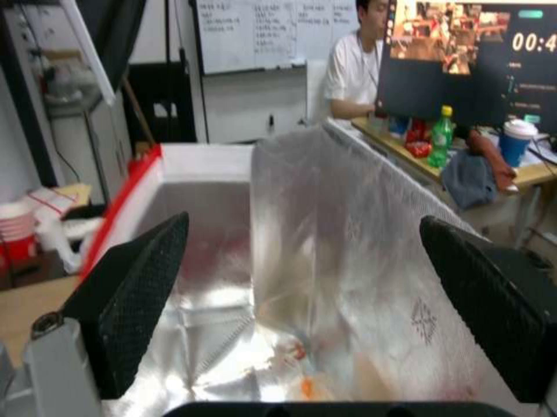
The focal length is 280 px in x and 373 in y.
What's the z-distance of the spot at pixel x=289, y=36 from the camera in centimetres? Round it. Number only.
223

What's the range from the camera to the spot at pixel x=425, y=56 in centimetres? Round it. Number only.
102

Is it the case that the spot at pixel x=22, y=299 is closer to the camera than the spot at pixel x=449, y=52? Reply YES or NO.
YES

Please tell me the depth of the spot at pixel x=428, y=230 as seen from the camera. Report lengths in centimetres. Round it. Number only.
11

